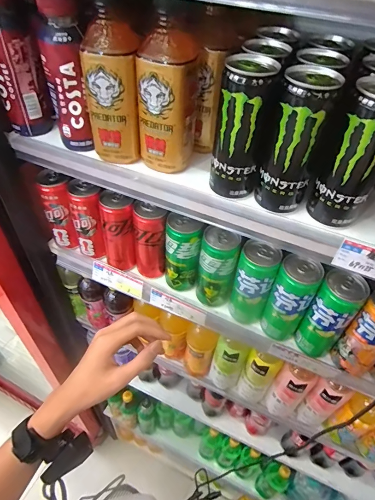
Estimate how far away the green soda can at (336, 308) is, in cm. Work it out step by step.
Opposite edges: (353, 273), (308, 356)
Physical span ≈ 13.4 cm
Span in pixels = √((353 − 308)² + (356 − 273)²) = 94 px
Focal length ≈ 330 px
Distance from the camera = focal length × physical span ÷ span in pixels = 330 × 13.4 ÷ 94 = 47.0 cm
